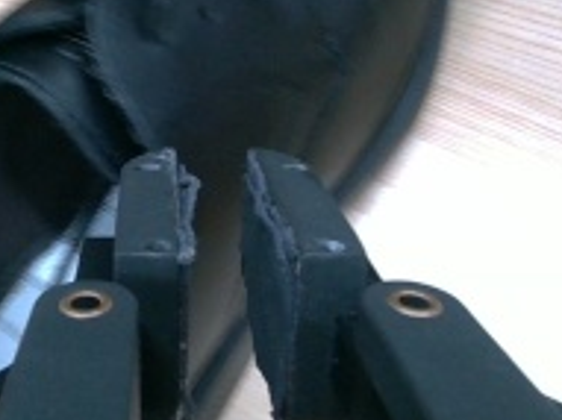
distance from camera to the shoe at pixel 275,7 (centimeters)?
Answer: Depth: 16.0 centimeters.
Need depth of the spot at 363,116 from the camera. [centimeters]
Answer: Around 19.9 centimeters.
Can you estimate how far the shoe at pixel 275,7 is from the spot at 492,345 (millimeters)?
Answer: About 112 millimeters, straight-line.
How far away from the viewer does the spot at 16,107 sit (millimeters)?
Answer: It's roughly 134 millimeters from the lens.
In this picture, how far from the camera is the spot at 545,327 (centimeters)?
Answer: Depth: 19.5 centimeters.
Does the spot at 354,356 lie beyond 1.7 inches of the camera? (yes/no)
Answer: yes
